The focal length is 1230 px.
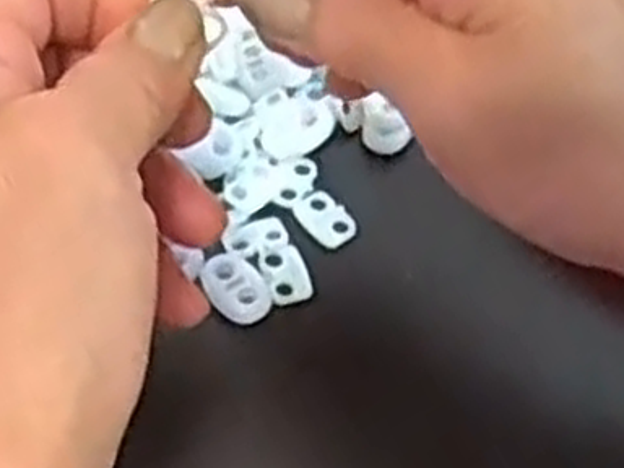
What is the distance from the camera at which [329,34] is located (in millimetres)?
265

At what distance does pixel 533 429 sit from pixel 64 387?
206mm

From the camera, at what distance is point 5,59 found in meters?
0.237

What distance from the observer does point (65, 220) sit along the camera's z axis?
21.9 cm

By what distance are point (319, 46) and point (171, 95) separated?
35 mm

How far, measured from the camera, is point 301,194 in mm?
364

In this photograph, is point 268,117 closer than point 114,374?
No

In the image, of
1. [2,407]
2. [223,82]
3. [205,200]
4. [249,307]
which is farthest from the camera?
[223,82]

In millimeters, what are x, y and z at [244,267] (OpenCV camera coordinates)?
(-19, 9, 344)

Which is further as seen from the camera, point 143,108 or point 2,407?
point 143,108

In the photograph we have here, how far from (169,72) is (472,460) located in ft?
0.618

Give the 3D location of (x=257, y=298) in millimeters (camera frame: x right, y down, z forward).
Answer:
(-15, 18, 339)

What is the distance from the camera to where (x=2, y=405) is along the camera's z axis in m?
0.214

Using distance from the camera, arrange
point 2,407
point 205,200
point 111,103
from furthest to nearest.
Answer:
point 205,200 → point 111,103 → point 2,407

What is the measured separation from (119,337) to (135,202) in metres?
0.026

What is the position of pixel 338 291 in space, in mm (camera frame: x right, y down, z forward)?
(9, 19, 410)

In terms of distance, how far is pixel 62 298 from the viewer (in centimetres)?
21.9

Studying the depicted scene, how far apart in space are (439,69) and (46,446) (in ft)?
0.331

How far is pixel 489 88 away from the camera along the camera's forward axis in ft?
0.757

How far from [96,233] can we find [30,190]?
0.015 metres

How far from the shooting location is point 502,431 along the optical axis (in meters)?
0.391

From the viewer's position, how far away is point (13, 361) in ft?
0.705
